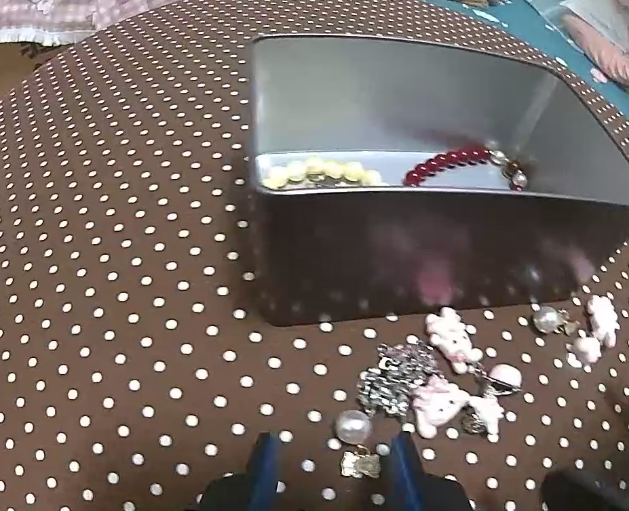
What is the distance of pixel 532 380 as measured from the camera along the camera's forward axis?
0.483 ft

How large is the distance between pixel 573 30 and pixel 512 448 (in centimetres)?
164.7

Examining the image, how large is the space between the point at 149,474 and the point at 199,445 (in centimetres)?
2.1

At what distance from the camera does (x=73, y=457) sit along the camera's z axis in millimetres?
119

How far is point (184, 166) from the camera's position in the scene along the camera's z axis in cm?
20.4

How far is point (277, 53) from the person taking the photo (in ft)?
0.525

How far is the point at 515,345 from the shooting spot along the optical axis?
0.513 feet

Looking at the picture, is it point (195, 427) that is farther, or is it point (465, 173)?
point (465, 173)

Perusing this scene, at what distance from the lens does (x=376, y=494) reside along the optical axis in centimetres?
12.0

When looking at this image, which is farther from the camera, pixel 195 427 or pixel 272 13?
pixel 272 13

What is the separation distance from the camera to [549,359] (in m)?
0.153

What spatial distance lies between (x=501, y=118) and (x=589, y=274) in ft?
0.315

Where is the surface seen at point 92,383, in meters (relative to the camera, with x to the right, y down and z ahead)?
(-0.084, 0.044, 0.136)

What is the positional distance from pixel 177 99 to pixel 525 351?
0.776ft

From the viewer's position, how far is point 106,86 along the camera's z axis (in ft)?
0.839

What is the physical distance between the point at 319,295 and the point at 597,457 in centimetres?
13.2

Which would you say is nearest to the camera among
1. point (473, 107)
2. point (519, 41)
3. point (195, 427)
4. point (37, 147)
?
point (195, 427)

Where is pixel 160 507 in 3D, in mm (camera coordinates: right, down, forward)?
(-52, 80, 113)

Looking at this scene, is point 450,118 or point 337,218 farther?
point 450,118

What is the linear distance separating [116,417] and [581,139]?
0.223m

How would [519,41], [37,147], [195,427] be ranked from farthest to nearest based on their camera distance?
[519,41] > [37,147] > [195,427]

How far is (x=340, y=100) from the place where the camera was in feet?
0.614

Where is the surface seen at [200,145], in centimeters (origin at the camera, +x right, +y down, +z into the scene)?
(-6.0, -6.1, 21.4)
